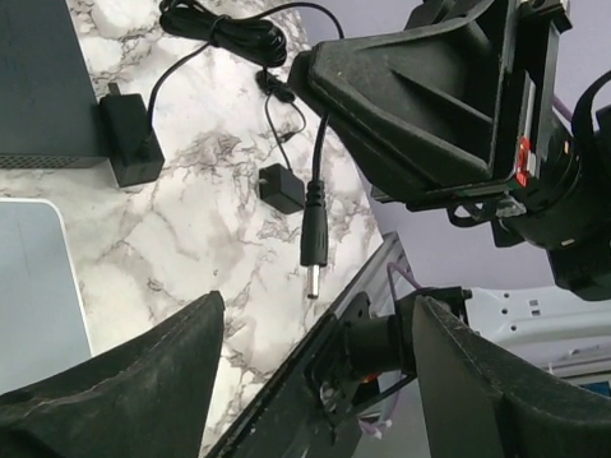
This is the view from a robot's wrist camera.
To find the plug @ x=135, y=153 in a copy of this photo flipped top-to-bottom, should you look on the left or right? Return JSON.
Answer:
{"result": "left"}
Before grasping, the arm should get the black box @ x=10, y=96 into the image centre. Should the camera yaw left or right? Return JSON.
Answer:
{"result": "left"}
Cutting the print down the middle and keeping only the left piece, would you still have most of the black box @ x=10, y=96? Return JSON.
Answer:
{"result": "yes"}
